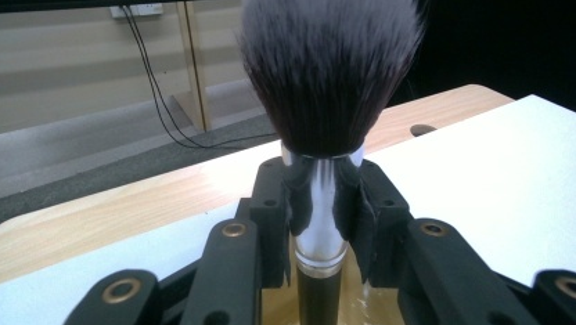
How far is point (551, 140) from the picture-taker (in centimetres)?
42.6

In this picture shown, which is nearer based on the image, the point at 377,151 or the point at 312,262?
the point at 312,262

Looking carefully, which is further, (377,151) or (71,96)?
(71,96)

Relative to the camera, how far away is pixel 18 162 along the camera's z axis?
1.268 meters

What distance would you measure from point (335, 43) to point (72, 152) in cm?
161.6

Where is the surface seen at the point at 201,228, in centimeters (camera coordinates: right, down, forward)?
(-8.1, 6.3, 28.3)

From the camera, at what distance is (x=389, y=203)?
78 mm

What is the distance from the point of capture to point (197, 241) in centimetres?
27.2

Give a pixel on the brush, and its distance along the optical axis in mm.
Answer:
[327, 80], 65 mm

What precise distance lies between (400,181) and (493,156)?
0.149 meters

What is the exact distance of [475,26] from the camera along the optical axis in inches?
43.88

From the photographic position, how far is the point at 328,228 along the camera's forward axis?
0.293 ft

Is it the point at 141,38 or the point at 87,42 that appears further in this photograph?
the point at 141,38

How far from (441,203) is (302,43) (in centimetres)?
31.4

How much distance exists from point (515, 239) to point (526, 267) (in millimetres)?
31

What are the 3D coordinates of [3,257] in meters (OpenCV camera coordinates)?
(-0.262, 0.088, 0.276)

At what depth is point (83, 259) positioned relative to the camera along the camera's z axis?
0.830 ft

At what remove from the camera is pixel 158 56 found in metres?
1.206
